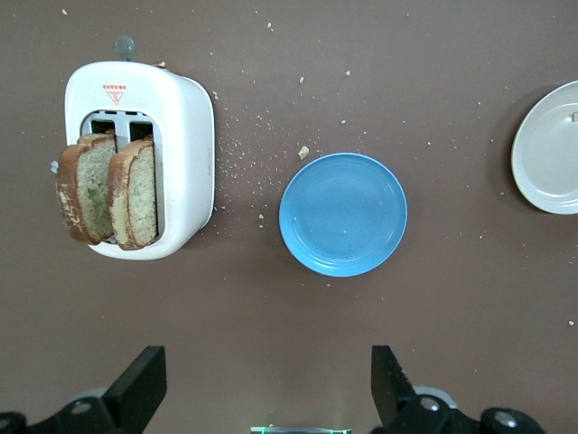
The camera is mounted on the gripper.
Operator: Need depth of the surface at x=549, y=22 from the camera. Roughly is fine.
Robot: 49 cm
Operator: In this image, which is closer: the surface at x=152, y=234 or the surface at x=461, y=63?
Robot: The surface at x=152, y=234
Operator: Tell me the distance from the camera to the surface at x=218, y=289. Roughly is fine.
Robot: 60 cm
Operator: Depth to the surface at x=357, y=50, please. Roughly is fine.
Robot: 50 cm
